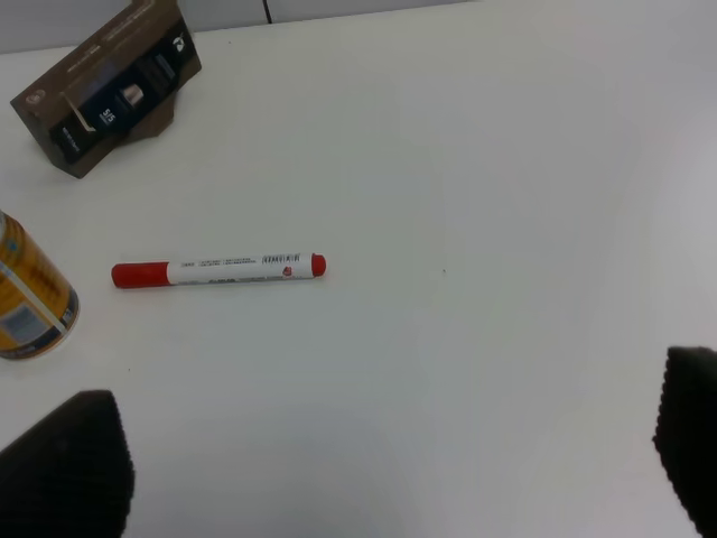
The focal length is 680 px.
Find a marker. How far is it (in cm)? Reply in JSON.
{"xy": [219, 269], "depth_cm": 45.5}
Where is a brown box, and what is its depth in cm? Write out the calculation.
Location: (113, 84)
Edge pixels: (44, 150), (189, 31)
Size in pixels = sqrt((189 - 44)**2 + (150 - 31)**2) = 188 px
Actual size ~ 15.5 cm
Distance from the camera = focal length * actual size / size in pixels = 680 * 15.5 / 188 = 56.1 cm
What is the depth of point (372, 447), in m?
0.380
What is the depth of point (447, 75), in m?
0.580
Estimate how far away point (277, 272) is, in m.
0.455
